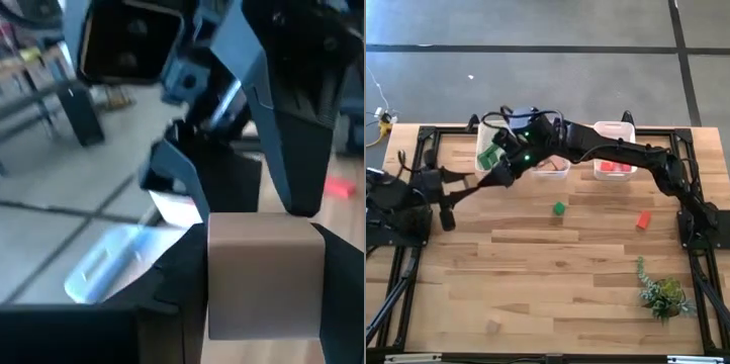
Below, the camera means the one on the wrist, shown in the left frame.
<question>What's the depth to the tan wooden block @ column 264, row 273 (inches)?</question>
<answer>3.2</answer>
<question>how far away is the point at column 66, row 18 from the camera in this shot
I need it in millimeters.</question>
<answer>159</answer>
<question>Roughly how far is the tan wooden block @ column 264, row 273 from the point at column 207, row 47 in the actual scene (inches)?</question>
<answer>4.8</answer>
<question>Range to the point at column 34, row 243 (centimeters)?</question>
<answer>244.2</answer>
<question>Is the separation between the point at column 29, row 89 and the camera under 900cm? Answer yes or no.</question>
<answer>yes</answer>
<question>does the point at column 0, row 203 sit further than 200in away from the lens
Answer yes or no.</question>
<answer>no</answer>
